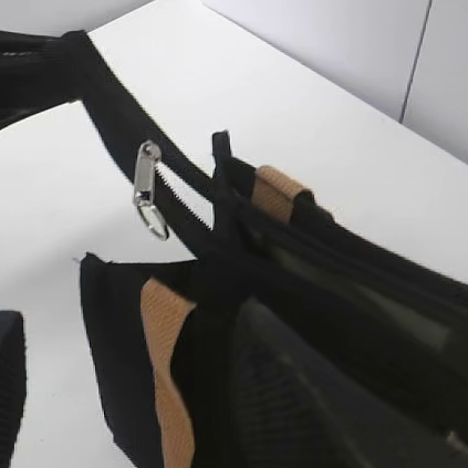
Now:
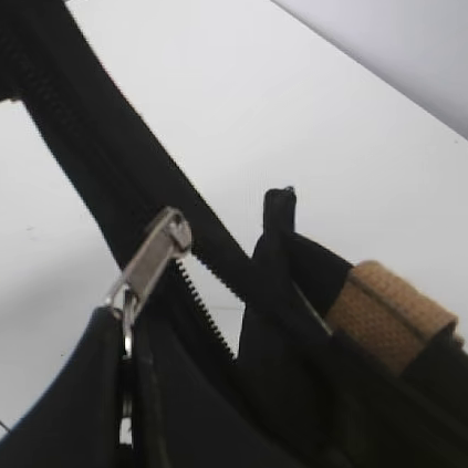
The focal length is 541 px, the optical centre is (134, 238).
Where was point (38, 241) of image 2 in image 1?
[69, 220]
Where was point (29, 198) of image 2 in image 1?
[60, 190]
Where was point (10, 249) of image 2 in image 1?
[48, 227]
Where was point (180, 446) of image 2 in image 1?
on the gripper
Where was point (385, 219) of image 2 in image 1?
[326, 182]
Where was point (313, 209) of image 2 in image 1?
hidden
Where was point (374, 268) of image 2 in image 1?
[267, 168]
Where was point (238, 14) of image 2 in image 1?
[214, 44]
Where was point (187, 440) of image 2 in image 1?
on the gripper
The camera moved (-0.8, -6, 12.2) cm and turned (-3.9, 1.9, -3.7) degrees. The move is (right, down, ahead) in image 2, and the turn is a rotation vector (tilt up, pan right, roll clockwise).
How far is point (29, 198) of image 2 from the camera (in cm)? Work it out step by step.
Same point in image 1: (60, 190)
Lens distortion: small
Corrected for the turn = (60, 190) rotated by (3.9, -1.9, 3.7) degrees = (45, 147)
Parallax in y = 147 − 198 = -51 px
Pixels from centre = 147 − 238 = -91 px
Depth = (focal length × move down − pixels from centre × move ahead) / parallax = (541 × (-6) − (-91) × 12.2) / (-51) = (-3246 − (-1110.2)) / (-51) = -2135.8 / (-51) = 41.9 cm
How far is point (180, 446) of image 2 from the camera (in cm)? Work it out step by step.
Same point in image 1: it moves with the camera, so can't triangulate
Depth by eye ≈ 7.0 cm
